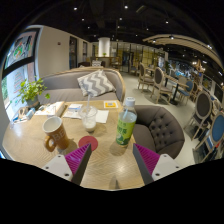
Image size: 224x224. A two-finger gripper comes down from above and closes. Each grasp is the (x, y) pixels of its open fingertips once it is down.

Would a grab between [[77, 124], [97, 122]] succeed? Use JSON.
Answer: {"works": false, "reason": "slips"}

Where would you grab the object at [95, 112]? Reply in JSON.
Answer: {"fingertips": [[78, 105], [96, 104]]}

